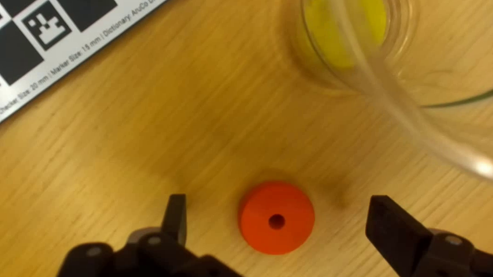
Question: Set the gripper width for the pierced orange disc: how wide is it in cm?
Answer: 3.7 cm

Question: how far away is the tabletop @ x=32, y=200 from the camera in this shot
Measure in cm.
Answer: 16.9 cm

